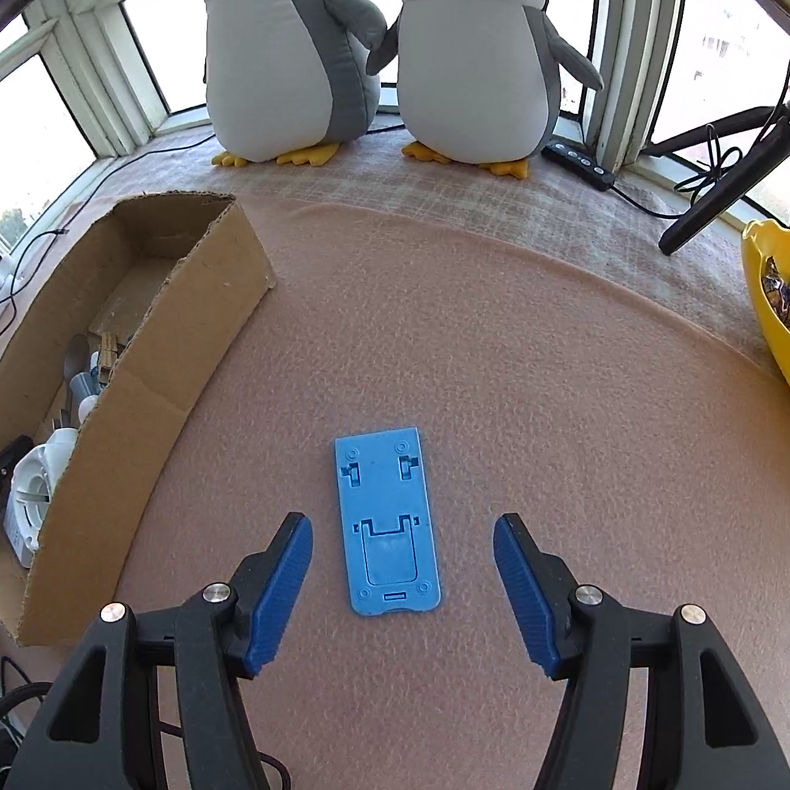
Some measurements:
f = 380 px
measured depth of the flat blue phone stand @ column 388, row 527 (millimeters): 149
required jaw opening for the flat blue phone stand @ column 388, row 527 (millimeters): 37
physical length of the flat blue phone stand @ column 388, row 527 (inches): 3.0
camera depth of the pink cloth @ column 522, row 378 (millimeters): 174
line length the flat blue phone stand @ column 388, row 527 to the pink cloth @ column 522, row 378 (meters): 0.093
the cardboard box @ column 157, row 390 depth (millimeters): 148
